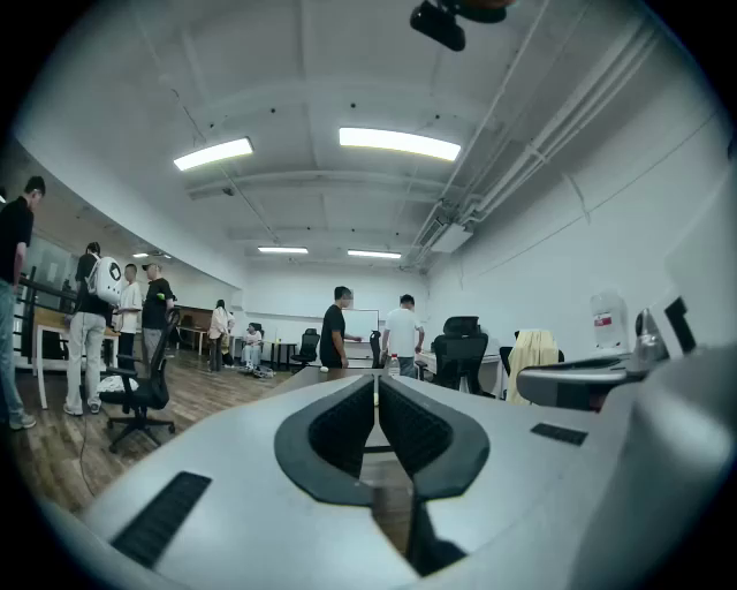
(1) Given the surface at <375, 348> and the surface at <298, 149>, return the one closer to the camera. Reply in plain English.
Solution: Comparing the surface at <375, 348> with the surface at <298, 149>, the nearer to the camera is the surface at <298, 149>.
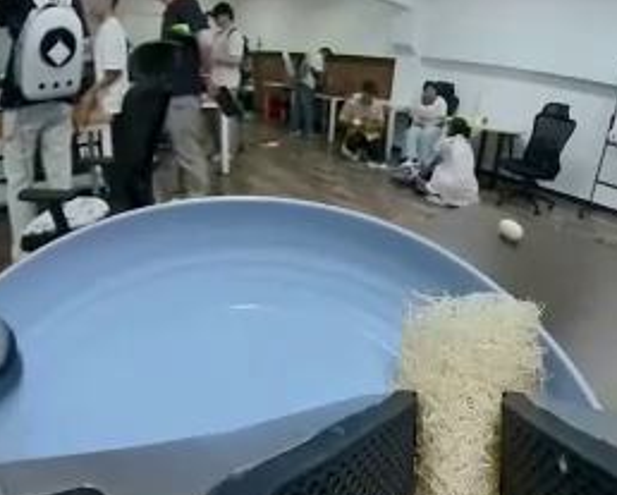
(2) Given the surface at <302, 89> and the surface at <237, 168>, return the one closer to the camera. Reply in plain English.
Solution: Comparing the surface at <302, 89> with the surface at <237, 168>, the nearer to the camera is the surface at <237, 168>.
